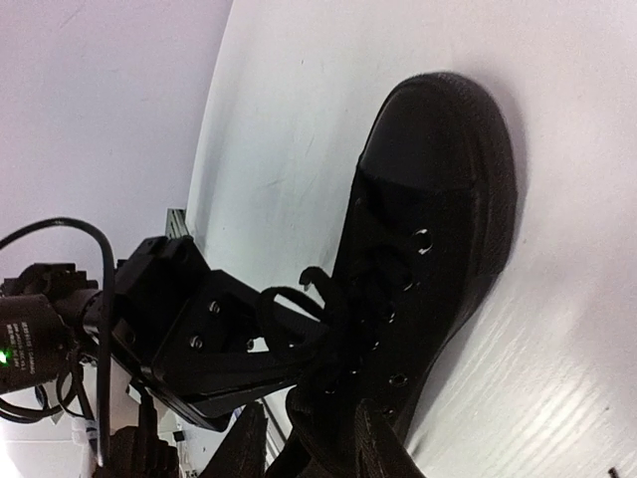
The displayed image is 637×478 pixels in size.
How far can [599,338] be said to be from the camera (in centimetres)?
9.6

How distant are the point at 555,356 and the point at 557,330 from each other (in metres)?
0.011

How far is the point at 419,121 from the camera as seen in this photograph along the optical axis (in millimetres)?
128

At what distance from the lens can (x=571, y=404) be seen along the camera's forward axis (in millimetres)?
101

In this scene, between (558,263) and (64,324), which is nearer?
(558,263)

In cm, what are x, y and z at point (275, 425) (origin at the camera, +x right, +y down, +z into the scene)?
(-3.8, 19.3, 32.0)

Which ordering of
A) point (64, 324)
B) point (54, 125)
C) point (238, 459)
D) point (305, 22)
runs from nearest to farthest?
point (238, 459) → point (64, 324) → point (305, 22) → point (54, 125)

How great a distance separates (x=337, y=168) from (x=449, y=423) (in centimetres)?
18.1

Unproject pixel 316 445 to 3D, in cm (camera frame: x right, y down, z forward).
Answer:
(0.2, 10.0, 14.7)

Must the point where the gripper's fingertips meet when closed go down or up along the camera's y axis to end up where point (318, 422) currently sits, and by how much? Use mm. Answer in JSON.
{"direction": "down", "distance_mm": 36}

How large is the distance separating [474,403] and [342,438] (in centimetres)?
6.7

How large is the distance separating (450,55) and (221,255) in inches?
15.16

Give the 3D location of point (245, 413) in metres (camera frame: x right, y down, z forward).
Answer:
(-0.018, 0.047, 0.084)

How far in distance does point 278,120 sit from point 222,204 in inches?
7.15

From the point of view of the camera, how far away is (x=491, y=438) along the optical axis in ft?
0.432

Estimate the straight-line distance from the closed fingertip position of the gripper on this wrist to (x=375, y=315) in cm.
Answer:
5.6

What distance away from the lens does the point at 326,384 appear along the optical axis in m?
0.149

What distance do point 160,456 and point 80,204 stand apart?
60.1 centimetres

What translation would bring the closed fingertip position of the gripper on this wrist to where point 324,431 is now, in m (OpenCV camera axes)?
(0.004, 0.041, 0.054)

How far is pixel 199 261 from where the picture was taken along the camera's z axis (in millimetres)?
174

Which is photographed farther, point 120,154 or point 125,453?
point 120,154

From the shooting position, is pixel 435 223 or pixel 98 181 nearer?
pixel 435 223

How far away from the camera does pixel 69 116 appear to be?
47.6cm

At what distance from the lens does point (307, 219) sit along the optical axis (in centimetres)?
27.5

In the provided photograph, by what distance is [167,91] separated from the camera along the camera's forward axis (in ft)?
1.778

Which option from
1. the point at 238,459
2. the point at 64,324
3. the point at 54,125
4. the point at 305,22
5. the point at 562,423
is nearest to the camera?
the point at 238,459

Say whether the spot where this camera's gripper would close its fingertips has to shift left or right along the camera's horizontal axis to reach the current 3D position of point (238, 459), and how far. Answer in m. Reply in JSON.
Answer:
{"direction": "left", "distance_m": 0.019}
